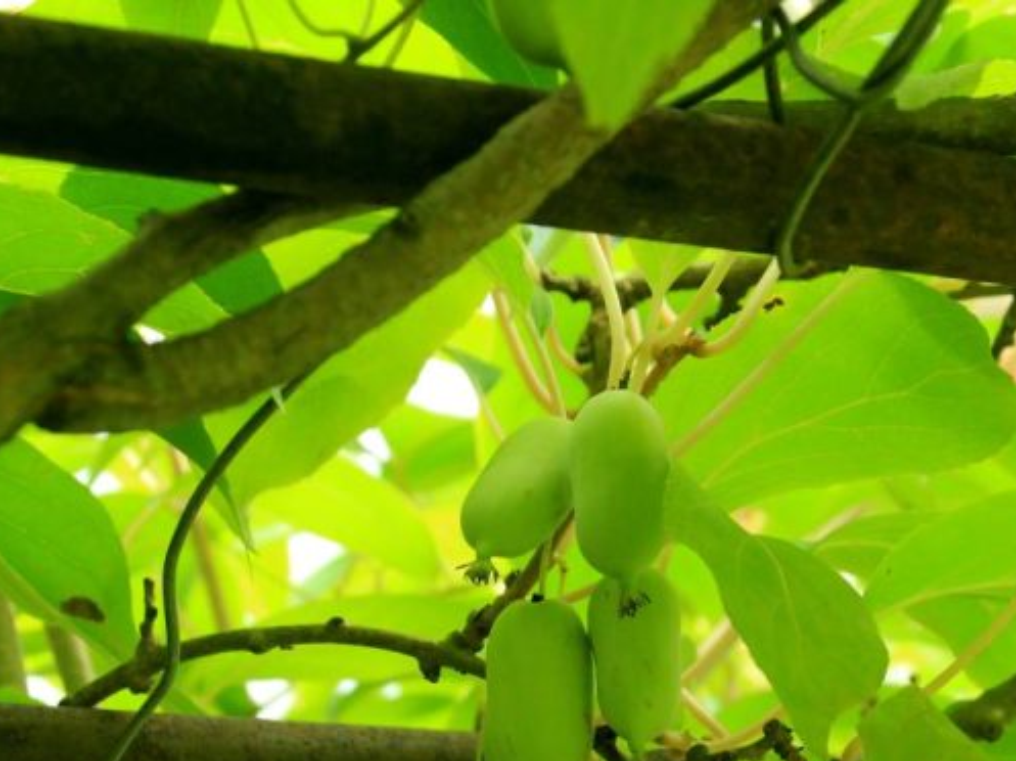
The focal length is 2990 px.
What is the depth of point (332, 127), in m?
0.324
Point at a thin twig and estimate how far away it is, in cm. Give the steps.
Location: (264, 645)
Endpoints: (62, 700), (473, 653)
Apparent size = √((473 − 62)² + (700 − 653)²) = 414 px
Physical size ≈ 5.7 cm
Distance from the camera = focal length × physical size ÷ apparent size = 2990 × 5.7 ÷ 414 = 41.2 cm
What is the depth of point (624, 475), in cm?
35.1
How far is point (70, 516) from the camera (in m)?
0.444
